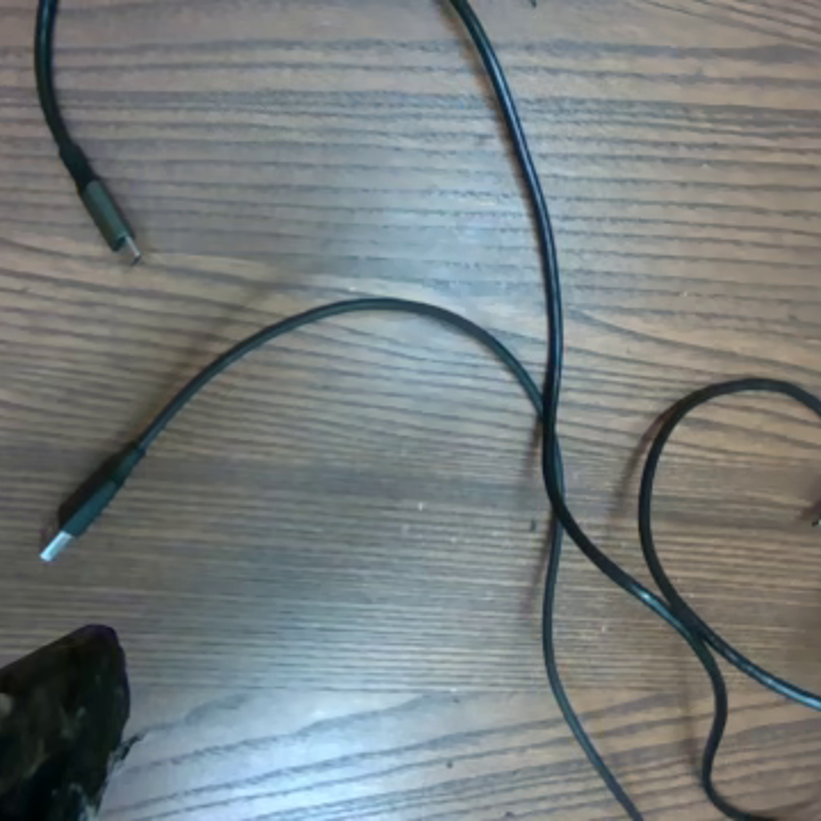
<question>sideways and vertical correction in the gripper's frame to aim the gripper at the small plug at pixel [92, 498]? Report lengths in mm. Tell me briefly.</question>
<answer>It's 138mm left and 65mm down in the gripper's frame.</answer>
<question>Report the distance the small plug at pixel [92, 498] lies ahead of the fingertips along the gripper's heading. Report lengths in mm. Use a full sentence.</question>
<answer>Along the tool axis, the small plug at pixel [92, 498] sits beyond the tool tip by 142mm.</answer>
